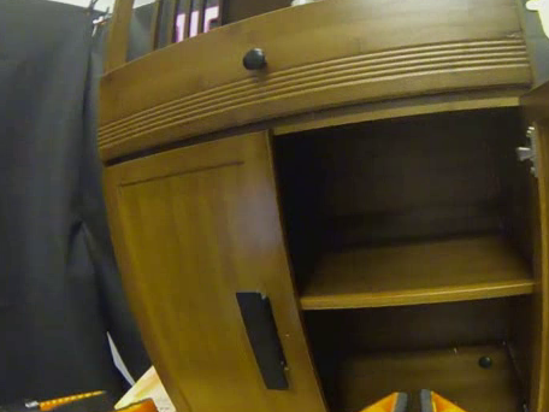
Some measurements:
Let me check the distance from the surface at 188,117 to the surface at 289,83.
0.132 m
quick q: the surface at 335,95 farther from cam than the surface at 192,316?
no
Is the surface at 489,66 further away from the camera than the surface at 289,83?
no
